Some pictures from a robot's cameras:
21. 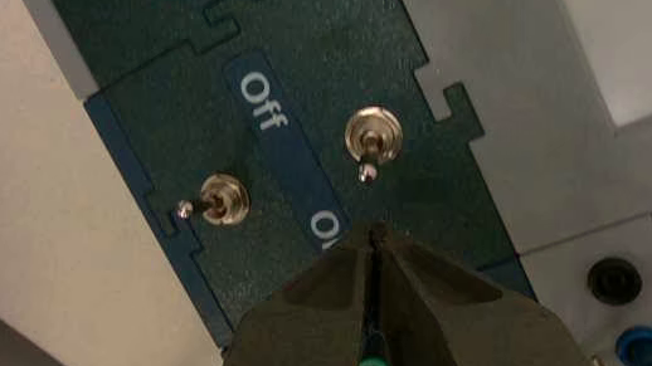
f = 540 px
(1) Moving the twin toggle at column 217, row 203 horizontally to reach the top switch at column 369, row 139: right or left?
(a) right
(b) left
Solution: (a)
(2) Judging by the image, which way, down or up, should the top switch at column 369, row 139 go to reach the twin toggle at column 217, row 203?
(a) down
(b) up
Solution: (a)
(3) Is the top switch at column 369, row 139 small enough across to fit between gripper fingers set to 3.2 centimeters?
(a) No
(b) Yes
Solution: (b)
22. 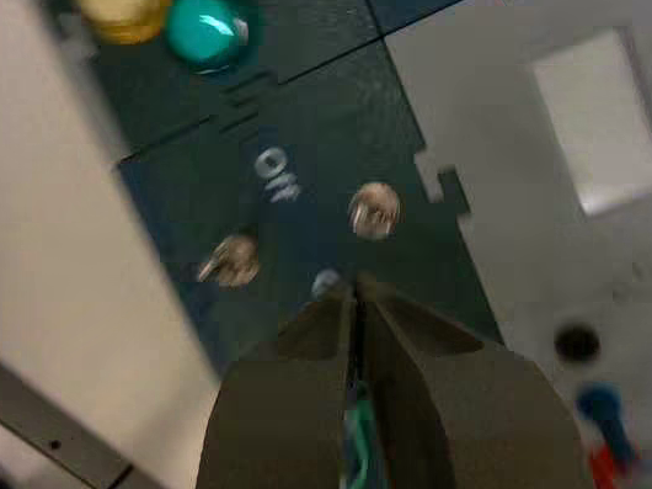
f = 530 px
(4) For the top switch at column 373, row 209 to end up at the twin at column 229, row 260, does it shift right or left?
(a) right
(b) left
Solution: (b)
